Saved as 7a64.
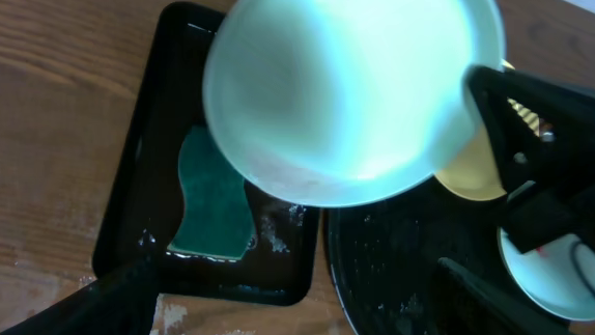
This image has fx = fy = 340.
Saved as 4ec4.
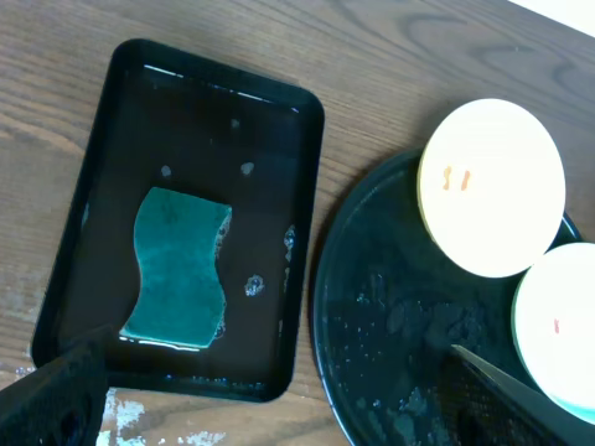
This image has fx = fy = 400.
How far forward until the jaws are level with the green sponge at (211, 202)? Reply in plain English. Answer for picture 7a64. Along the gripper's pointing direction, the green sponge at (211, 202) lies ahead of the fingertips by 20.0 centimetres.
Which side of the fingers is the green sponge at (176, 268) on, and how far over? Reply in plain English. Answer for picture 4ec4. The left/right displacement of the green sponge at (176, 268) relative to the tool tip is 7.7 centimetres left.
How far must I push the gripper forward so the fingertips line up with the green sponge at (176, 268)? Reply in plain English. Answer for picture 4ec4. Projected onto the approach axis, the distance from the fingertips to the green sponge at (176, 268) comes to 20.0 centimetres.
